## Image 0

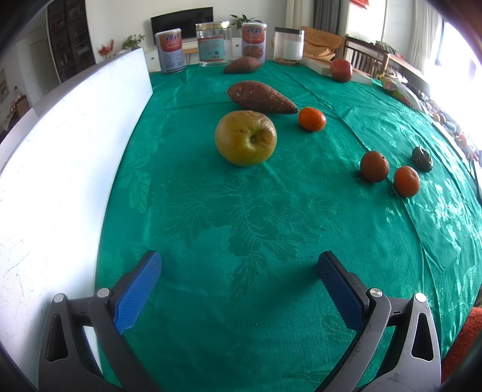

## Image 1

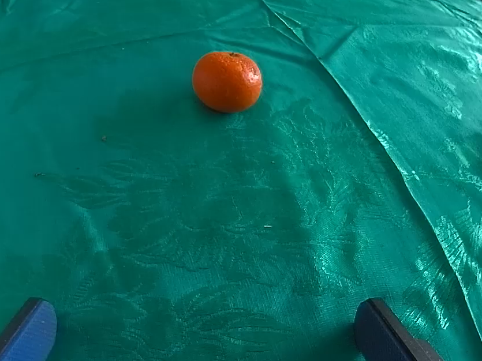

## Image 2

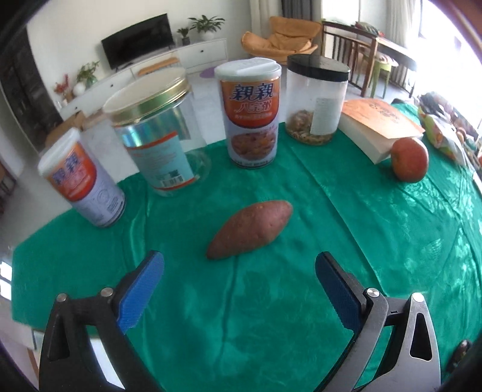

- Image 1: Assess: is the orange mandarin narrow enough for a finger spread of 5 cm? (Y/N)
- Y.
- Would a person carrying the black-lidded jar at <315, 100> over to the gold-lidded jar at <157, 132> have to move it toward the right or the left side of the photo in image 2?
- Left.
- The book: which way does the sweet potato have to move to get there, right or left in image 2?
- Right.
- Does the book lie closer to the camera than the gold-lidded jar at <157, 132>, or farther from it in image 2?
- Farther.
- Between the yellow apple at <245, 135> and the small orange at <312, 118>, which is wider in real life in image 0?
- The yellow apple.
